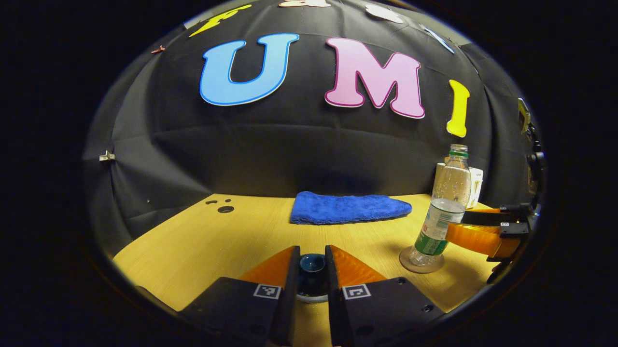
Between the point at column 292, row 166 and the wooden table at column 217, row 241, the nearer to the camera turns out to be the wooden table at column 217, row 241.
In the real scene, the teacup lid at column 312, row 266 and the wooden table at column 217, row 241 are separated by 26 cm, point to point.
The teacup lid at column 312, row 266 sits 11 cm from the camera.
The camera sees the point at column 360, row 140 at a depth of 43 cm.
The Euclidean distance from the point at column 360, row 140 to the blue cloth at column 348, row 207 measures 23 cm.
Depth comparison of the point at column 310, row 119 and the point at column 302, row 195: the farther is the point at column 302, row 195.
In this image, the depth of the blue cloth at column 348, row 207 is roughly 42 cm.
